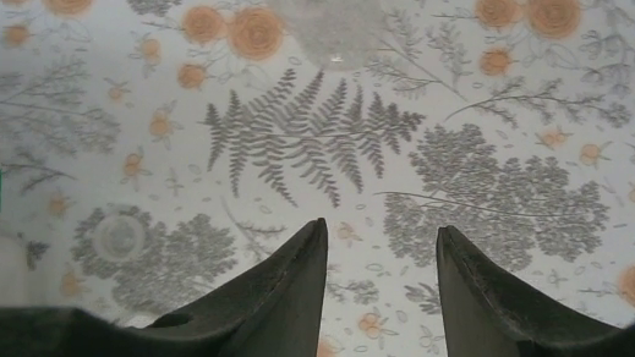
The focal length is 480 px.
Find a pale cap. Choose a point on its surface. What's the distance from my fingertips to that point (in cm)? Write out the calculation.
Where the fingertips would meet: at (380, 233), depth ≈ 14.9 cm
Pale cap: at (121, 235), depth ≈ 34.5 cm
Ahead = object depth - fingertip depth = 34.5 - 14.9 = 19.6 cm
Right of the fingertips ≈ -19.0 cm
Down from the fingertips ≈ 2.7 cm
Straight-line distance = sqrt(ahead^2 + right^2 + down^2) = sqrt(19.6^2 + (-19.0)^2 + 2.7^2) = 27.4 cm
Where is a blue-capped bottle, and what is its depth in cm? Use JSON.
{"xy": [317, 3], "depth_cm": 24.0}
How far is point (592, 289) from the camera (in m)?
0.332
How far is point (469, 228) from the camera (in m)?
0.338
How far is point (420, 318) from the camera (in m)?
0.335
